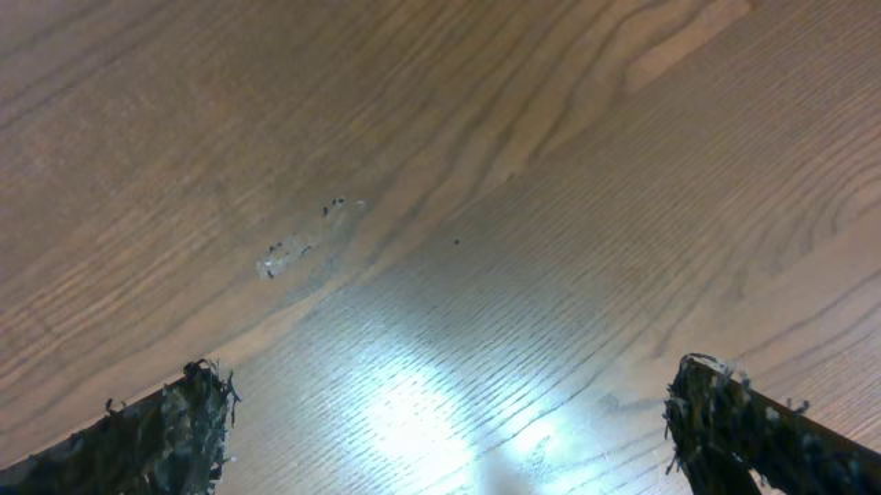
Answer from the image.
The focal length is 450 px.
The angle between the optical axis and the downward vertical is 14°.
